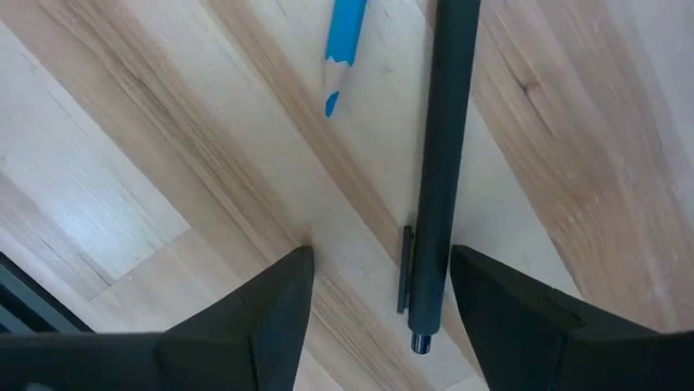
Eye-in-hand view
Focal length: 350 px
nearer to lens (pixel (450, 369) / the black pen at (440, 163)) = The black pen at (440, 163).
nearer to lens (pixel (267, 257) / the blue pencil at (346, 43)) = The blue pencil at (346, 43).
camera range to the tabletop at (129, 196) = 99 millimeters.
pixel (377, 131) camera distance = 95 millimeters.
